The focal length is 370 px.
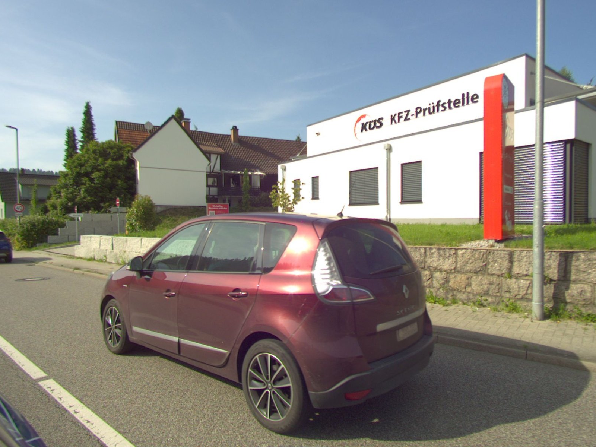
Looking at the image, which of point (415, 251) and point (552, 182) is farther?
point (552, 182)

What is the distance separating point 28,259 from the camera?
20500 mm

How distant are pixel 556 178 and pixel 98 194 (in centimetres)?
2970

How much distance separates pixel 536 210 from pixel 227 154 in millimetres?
37566

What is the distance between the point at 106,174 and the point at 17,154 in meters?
5.85

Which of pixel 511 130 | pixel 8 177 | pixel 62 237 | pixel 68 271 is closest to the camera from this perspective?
pixel 511 130

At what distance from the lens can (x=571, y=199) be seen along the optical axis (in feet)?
32.1

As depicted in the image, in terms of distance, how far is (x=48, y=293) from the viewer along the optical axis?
9239 millimetres

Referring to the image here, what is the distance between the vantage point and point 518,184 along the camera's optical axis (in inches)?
423

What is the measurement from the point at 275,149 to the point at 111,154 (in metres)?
19.0

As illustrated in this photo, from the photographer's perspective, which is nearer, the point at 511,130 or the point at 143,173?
the point at 511,130

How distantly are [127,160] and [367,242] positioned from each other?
32.0 metres

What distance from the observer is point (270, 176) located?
40.2m

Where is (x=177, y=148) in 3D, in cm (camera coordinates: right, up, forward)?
(-1037, 626, 3200)

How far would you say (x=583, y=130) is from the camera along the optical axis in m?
9.95

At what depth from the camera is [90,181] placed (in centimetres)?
2981

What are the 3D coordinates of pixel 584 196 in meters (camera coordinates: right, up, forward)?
(7.99, 0.74, 10.39)

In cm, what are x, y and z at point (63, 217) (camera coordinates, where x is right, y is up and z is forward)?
(-1826, 43, 2897)

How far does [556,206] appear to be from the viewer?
9875 mm

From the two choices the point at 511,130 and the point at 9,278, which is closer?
the point at 511,130

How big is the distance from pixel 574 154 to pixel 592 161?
1.00m

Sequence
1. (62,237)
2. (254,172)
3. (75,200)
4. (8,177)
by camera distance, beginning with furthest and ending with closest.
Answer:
(8,177)
(254,172)
(75,200)
(62,237)

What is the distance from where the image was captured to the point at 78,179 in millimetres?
29284
